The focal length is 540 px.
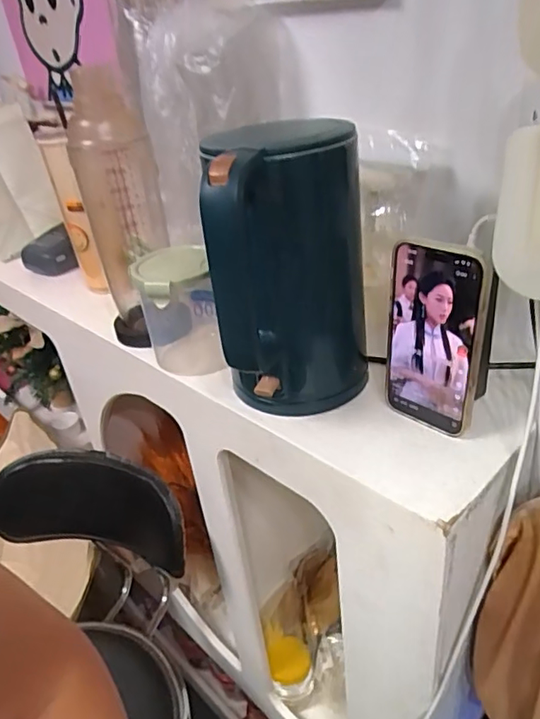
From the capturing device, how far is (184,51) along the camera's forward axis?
1.932 ft

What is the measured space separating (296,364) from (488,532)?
0.22 metres

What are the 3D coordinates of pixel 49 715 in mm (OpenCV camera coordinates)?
(-106, 171, 261)

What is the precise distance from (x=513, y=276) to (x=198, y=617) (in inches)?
35.41

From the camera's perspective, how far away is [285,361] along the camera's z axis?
0.48 metres

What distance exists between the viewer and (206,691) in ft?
4.16

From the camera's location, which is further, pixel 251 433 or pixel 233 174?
pixel 251 433

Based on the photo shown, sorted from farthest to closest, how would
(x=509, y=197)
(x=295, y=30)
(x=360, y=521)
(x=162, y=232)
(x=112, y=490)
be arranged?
1. (x=112, y=490)
2. (x=162, y=232)
3. (x=295, y=30)
4. (x=360, y=521)
5. (x=509, y=197)

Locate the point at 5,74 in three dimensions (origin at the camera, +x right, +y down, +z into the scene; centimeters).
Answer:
(-53.0, -57.1, 108.9)

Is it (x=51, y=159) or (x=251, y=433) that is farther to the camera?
(x=51, y=159)

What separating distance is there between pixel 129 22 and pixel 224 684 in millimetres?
1319

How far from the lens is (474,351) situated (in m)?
0.42

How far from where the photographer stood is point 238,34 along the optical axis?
22.69 inches

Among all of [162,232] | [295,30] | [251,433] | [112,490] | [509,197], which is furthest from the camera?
[112,490]

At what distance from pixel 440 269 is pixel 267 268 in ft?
0.44

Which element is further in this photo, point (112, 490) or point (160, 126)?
point (112, 490)

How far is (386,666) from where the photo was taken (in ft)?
1.80

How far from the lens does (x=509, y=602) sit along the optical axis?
47.2 centimetres

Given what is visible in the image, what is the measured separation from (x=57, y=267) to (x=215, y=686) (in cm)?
102.1

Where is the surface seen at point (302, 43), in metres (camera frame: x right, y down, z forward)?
(0.036, -0.345, 0.594)

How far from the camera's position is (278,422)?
0.52 meters

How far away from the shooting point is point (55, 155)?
722mm

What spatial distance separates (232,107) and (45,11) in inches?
22.56
